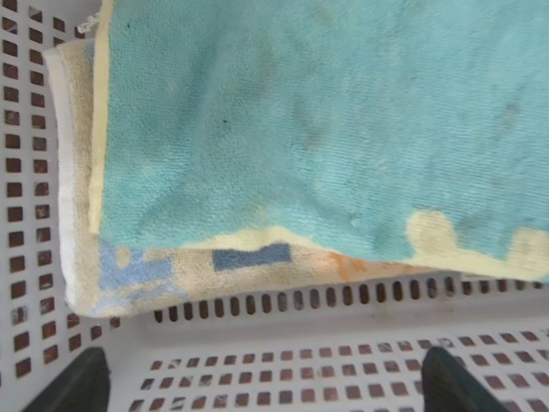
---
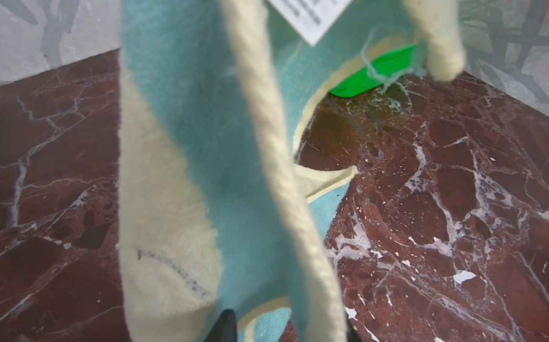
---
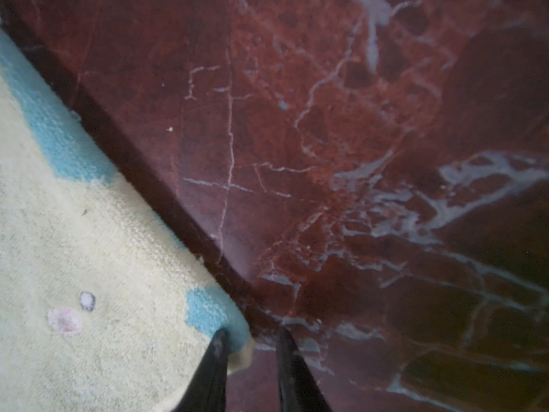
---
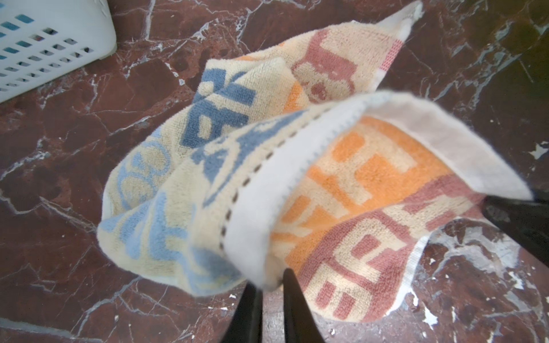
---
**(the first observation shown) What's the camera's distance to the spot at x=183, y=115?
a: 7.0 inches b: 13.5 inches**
a

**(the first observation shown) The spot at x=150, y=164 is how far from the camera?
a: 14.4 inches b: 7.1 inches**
b

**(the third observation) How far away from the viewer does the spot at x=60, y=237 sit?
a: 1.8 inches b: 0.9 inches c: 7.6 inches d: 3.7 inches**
d

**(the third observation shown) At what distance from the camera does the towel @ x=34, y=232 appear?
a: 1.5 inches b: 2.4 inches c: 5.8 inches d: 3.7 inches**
d

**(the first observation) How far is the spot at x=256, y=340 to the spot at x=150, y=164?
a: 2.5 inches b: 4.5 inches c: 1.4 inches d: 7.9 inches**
b

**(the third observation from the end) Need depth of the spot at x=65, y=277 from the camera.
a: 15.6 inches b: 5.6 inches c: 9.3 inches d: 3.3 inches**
c

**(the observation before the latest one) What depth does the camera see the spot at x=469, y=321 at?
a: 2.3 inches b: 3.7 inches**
b

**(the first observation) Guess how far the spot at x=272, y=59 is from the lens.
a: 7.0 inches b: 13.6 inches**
a

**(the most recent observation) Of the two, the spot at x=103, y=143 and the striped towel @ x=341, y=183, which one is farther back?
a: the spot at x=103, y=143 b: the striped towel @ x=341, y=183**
a

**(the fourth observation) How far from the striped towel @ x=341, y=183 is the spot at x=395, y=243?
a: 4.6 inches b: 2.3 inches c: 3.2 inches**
b

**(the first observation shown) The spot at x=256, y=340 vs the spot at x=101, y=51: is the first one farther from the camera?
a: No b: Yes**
b

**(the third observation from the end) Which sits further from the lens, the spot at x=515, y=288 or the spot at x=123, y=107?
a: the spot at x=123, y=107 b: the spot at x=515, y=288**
b

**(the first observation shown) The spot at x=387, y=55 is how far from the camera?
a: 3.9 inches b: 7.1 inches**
b

